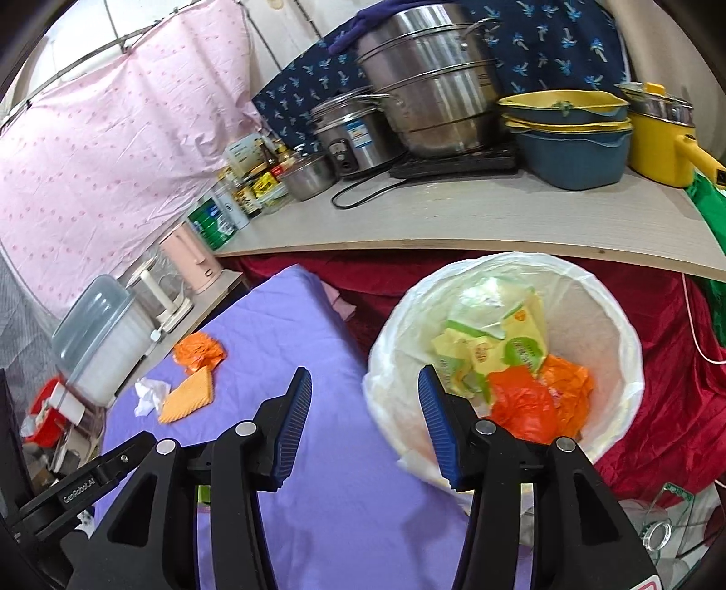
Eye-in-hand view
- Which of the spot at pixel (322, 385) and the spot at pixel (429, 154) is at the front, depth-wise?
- the spot at pixel (322, 385)
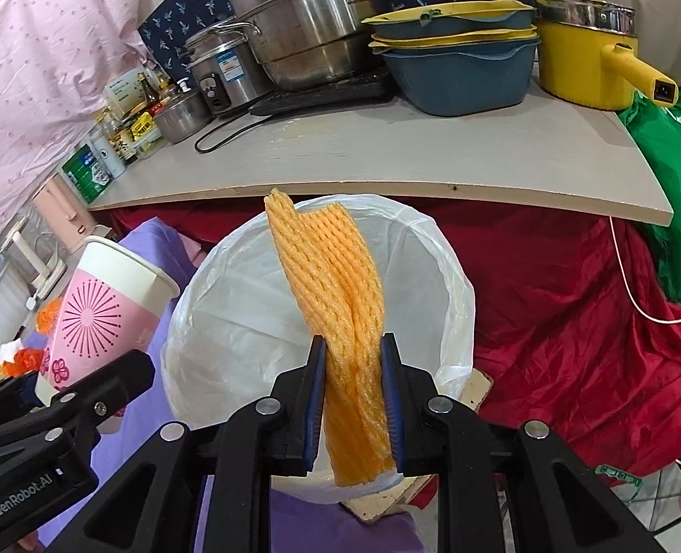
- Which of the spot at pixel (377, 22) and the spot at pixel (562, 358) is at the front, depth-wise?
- the spot at pixel (377, 22)
